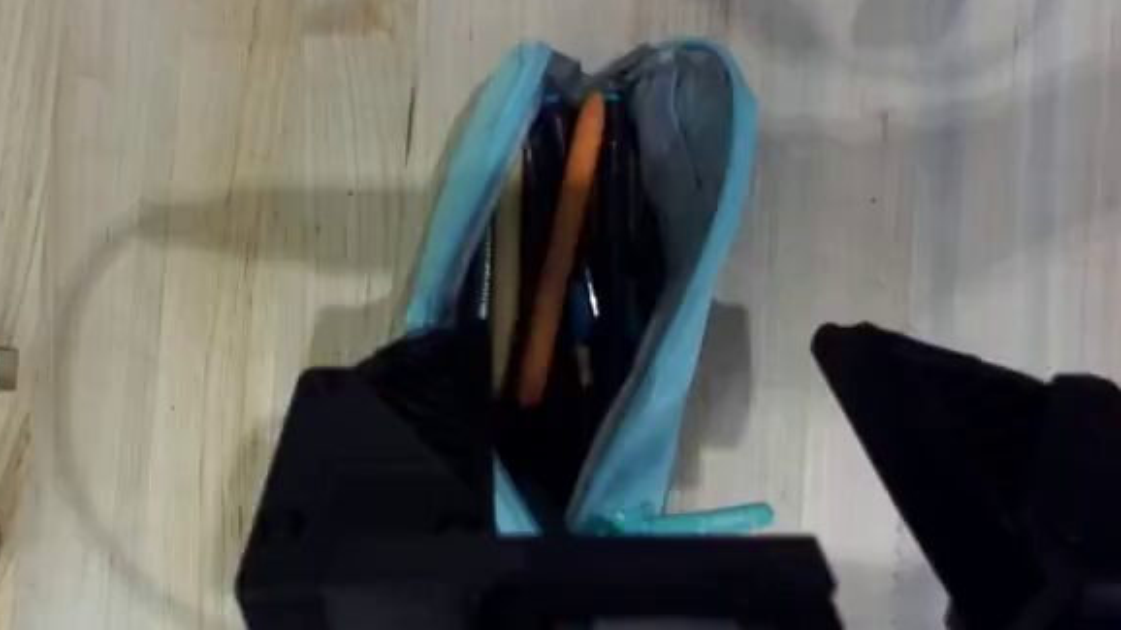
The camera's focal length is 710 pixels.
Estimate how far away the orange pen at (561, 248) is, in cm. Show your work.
Physical size: about 11.4 cm
Endpoints: (525, 405), (597, 94)
Size in the image = sqrt((597 - 525)^2 + (405 - 94)^2) = 319 px
Distance from the camera = focal length * physical size / size in the image = 710 * 11.4 / 319 = 25.4 cm
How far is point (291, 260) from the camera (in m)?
0.285
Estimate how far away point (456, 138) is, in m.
0.293
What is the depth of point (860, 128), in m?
0.315
